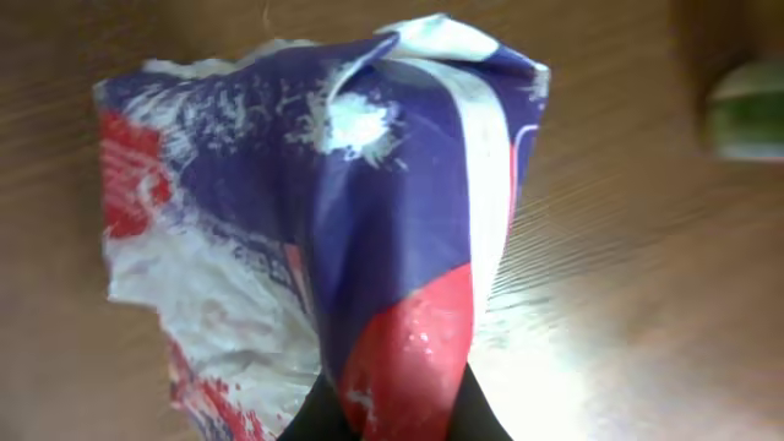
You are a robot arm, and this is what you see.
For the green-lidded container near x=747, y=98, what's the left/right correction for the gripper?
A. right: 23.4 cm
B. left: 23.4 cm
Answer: A. right: 23.4 cm
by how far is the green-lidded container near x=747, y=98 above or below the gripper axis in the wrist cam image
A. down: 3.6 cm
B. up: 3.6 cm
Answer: B. up: 3.6 cm
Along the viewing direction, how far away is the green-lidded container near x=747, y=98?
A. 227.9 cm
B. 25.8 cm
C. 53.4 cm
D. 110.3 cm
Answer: B. 25.8 cm
